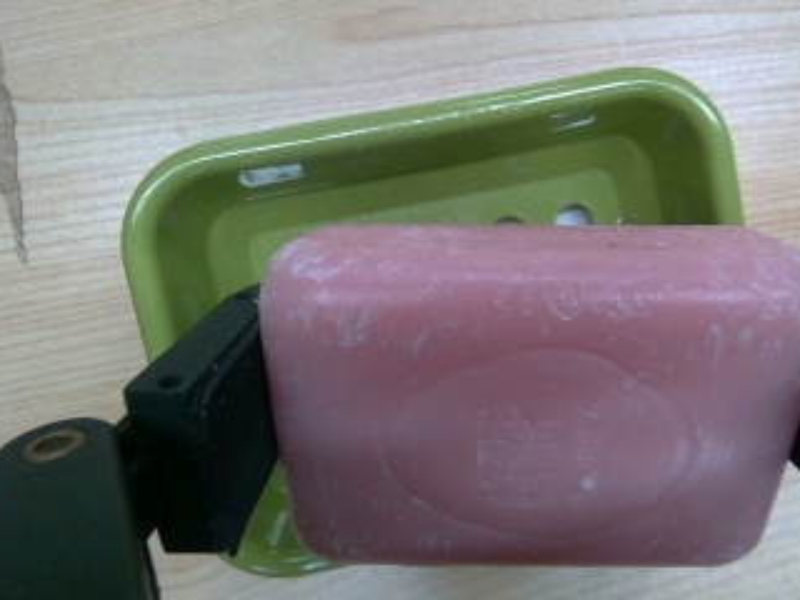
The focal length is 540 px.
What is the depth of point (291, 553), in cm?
11.3
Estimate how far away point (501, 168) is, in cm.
13.4
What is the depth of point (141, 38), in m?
0.138
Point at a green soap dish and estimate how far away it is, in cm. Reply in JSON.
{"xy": [601, 146], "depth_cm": 13.5}
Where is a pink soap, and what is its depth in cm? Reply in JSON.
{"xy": [538, 381], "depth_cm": 7.3}
